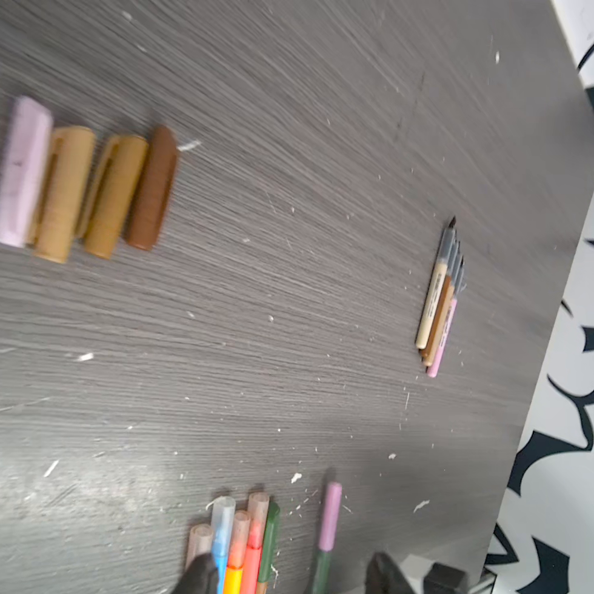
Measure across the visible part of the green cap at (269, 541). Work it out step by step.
True size: about 6.0 cm
Edge pixels: (263, 582), (275, 502)
Apparent size = sqrt((275 - 263)^2 + (582 - 502)^2) = 81 px
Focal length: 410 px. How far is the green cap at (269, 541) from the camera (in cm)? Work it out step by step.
Distance = focal length * true size / apparent size = 410 * 6.0 / 81 = 30.4 cm
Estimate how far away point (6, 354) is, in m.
0.188
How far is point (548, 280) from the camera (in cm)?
61.5
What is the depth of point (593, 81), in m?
0.593
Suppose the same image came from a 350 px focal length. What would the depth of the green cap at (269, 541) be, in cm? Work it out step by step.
Distance = focal length * true size / apparent size = 350 * 6.0 / 81 = 25.9 cm
